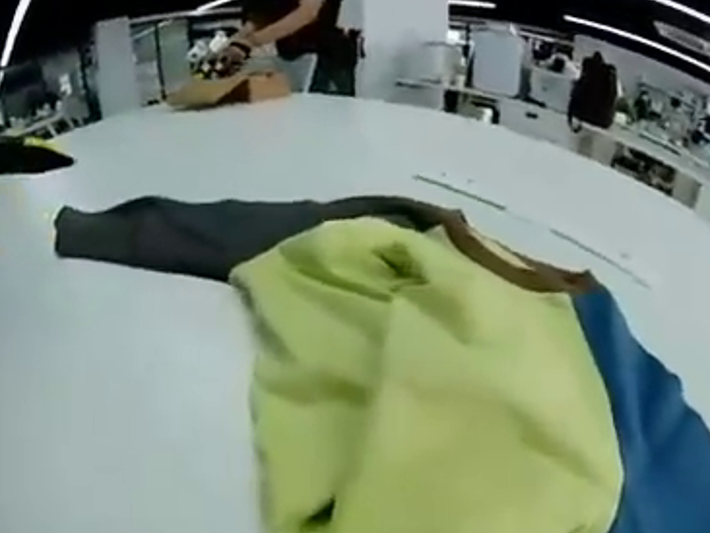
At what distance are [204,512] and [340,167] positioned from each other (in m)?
0.45

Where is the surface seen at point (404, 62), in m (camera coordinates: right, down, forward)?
(0.343, -1.361, 2.457)

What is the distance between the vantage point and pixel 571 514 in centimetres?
11.5

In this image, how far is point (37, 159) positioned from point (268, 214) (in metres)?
0.20

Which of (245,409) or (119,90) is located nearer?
(245,409)

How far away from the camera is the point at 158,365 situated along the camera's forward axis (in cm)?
19.4

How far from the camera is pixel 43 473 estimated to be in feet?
0.42

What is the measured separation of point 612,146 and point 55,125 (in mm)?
6313

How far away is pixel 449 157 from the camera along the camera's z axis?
60.1 centimetres

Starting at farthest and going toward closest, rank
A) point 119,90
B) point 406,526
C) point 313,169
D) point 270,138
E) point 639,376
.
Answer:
point 119,90
point 270,138
point 313,169
point 639,376
point 406,526

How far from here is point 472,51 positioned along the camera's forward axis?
210.7 cm

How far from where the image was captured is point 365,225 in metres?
0.30

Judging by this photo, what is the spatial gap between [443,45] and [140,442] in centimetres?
261.6

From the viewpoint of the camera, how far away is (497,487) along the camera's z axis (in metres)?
0.12

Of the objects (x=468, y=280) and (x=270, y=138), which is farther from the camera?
(x=270, y=138)

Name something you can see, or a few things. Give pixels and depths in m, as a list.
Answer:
- garment [429, 404]: 0.140 m
- white table [61, 442]: 0.144 m

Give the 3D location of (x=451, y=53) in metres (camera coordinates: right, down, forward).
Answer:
(0.600, -1.353, 2.255)

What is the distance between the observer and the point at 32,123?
392.2 cm
